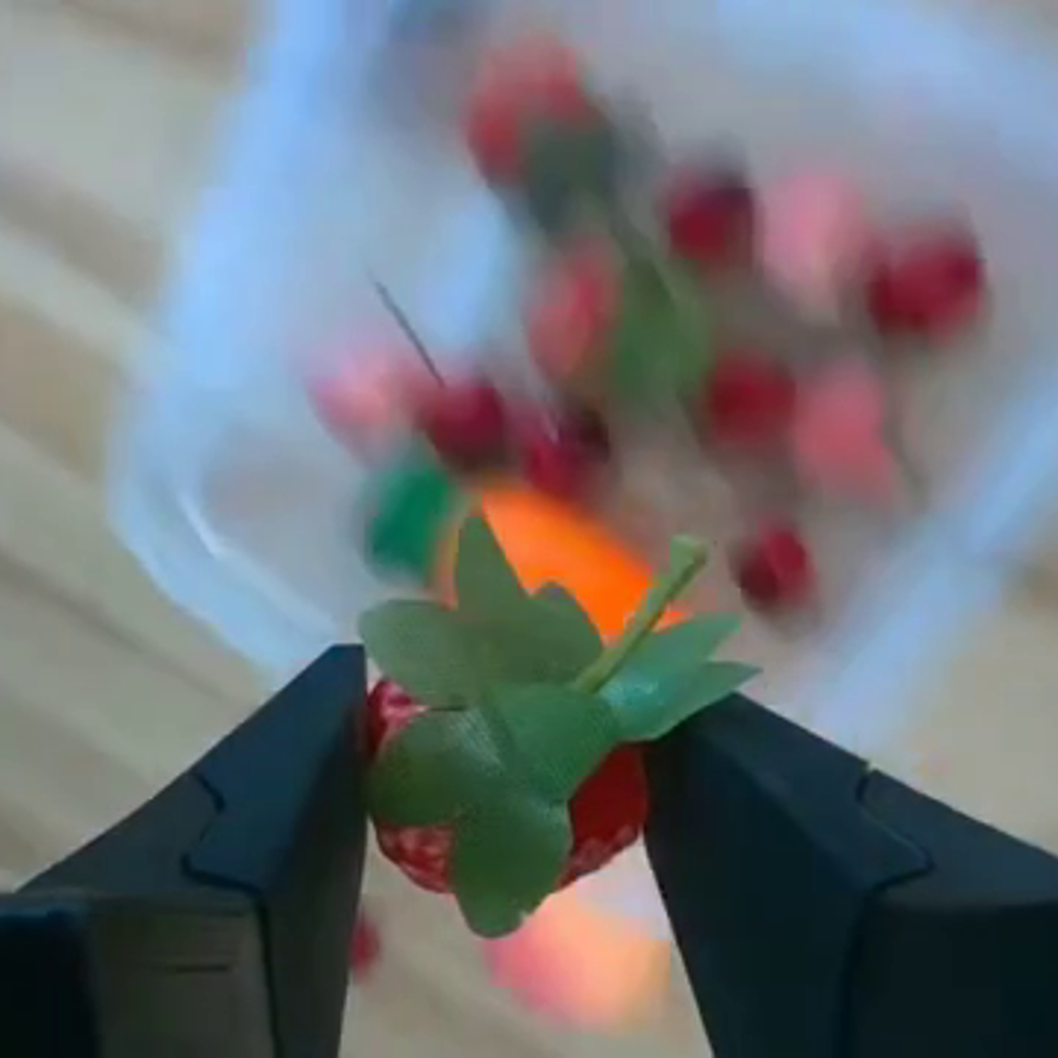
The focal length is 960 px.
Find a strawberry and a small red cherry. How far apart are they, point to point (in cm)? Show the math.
Strawberry: at (615, 797), depth ≈ 9.1 cm
Small red cherry: at (927, 265), depth ≈ 20.9 cm
Difference in the image plane ≈ 12.4 cm
Depth difference = 20.9 - 9.1 = 11.8 cm
Total distance = √(difference in the image plane² + depth difference²) = √(12.4² + 11.8²) = 17.1 cm
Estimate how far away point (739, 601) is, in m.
0.239
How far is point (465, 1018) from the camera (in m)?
0.290
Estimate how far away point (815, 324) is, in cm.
22.2
